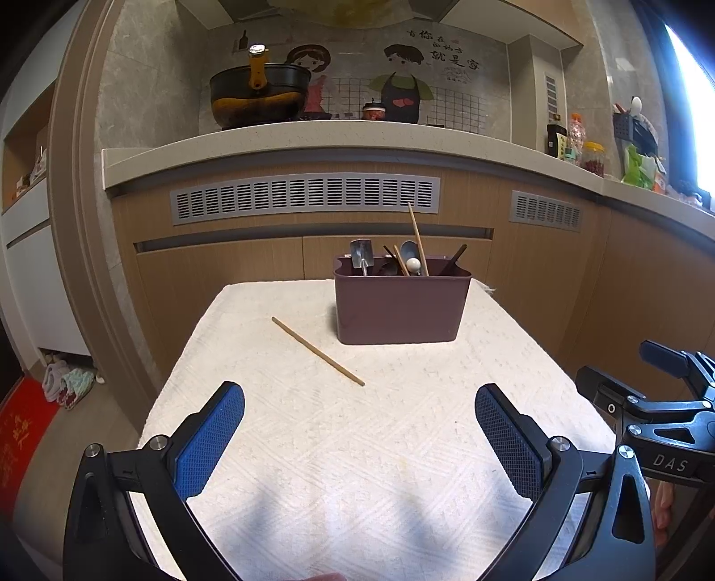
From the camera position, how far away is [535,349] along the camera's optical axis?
36.8 centimetres

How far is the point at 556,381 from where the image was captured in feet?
0.989

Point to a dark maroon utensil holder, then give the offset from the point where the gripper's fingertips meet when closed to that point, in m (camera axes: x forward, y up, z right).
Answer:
(399, 304), offset (0.230, 0.032, 0.054)

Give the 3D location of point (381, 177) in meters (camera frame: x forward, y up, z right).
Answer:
(0.517, 0.253, 0.046)

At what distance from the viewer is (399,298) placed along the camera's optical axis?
1.172ft

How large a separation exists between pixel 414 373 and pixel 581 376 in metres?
0.230

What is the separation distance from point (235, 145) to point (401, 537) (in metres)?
0.623

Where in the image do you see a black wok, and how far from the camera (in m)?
(259,96), 0.530 m

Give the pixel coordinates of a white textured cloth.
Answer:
[358, 447]

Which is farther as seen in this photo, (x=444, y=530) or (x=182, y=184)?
(x=182, y=184)

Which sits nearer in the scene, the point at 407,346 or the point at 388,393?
the point at 388,393

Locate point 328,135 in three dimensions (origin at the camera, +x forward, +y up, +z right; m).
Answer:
(0.449, 0.313, -0.056)

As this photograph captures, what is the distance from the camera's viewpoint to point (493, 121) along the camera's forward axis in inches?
36.89

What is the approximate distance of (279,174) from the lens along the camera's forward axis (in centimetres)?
49.4

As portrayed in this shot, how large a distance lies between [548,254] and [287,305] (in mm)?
691

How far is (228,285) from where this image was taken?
0.551 meters

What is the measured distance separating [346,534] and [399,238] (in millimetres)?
543

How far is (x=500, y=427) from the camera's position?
0.084 metres

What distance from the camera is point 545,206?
56.6cm

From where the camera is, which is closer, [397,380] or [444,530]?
[444,530]
